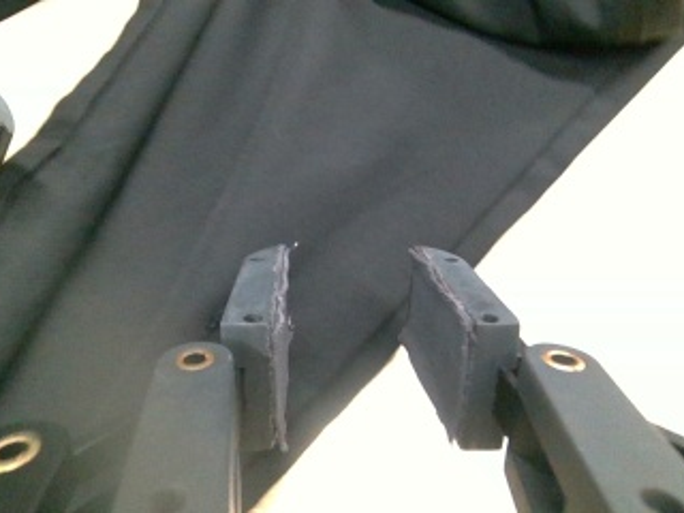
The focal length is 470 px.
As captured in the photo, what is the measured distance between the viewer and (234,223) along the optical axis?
0.14 m

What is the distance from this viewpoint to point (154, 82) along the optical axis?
16.5 centimetres

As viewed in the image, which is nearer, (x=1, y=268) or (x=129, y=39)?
(x=1, y=268)

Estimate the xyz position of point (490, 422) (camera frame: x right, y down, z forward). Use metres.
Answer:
(0.024, 0.027, 0.076)

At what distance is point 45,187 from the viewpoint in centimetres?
13.8

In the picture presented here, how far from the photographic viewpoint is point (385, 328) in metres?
0.11

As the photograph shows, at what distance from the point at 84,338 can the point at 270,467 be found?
0.06 metres

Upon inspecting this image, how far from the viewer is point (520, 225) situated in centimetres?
13.3

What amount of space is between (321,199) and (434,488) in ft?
0.27

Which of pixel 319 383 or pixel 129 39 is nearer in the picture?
pixel 319 383

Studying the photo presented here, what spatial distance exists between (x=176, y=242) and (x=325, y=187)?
0.05 metres

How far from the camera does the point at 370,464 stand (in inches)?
4.30

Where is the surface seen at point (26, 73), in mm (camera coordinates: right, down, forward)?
(-124, -72, 173)

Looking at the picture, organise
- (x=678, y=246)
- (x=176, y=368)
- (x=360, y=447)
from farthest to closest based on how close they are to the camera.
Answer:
(x=678, y=246) → (x=360, y=447) → (x=176, y=368)

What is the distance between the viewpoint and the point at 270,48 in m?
0.18

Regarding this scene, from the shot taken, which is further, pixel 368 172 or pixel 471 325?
pixel 368 172

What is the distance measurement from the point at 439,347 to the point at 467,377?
11mm

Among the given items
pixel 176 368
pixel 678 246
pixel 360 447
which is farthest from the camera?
pixel 678 246

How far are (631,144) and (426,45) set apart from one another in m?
0.08

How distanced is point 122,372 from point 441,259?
77 millimetres

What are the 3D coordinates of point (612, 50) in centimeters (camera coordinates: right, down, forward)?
(9.9, -7.6, 17.6)

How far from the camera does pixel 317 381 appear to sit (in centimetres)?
10.2

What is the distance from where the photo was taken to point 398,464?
0.12 metres
